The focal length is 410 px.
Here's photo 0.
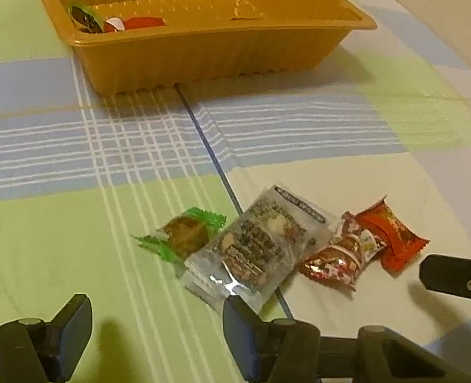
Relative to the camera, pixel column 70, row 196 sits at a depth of 22.4 cm.
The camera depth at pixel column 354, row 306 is 22.4 cm.
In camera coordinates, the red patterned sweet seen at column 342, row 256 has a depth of 22.6 cm.
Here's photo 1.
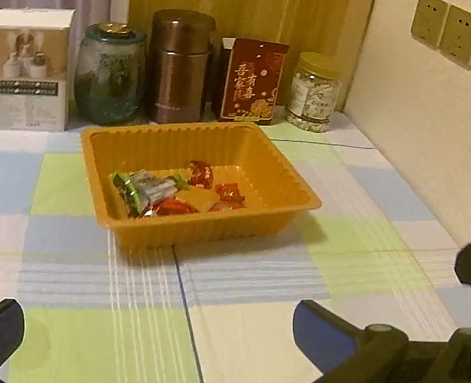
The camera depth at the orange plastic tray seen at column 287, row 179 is 57.0 cm.
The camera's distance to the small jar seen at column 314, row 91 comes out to 79.1 cm.
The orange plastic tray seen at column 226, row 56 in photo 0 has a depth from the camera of 30.6 cm.
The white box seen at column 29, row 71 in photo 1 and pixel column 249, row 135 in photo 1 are 36.3 cm apart.
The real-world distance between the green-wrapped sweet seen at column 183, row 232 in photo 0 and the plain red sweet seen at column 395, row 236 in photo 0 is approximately 12.9 cm.
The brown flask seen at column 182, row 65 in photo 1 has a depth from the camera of 68.1 cm.
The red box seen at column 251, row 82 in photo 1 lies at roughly 74.6 cm from the camera.
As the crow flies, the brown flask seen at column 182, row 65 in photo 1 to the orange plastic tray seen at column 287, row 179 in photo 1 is 27.7 cm.
